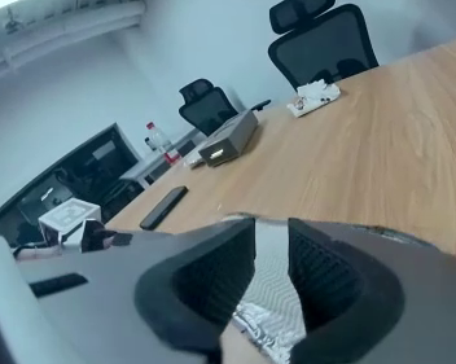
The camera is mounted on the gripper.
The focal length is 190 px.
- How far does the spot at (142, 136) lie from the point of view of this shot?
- I'd say 2741 mm.
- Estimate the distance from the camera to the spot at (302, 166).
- That's 320 mm.
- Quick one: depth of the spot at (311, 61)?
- About 794 mm.
